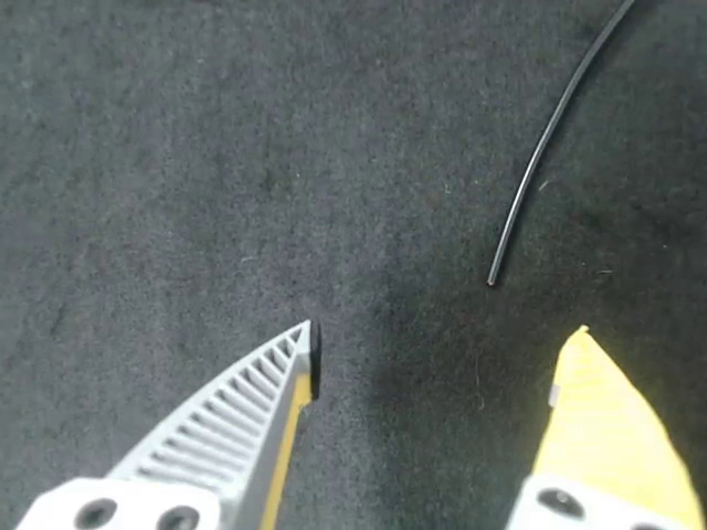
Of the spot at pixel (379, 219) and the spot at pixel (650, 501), the spot at pixel (650, 501) is higher.
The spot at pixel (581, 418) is 5.4 centimeters above the work surface.
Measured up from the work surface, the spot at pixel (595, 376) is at 4.8 centimeters.
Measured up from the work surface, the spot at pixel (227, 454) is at 7.0 centimeters.
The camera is 15.4 centimeters above the work surface.
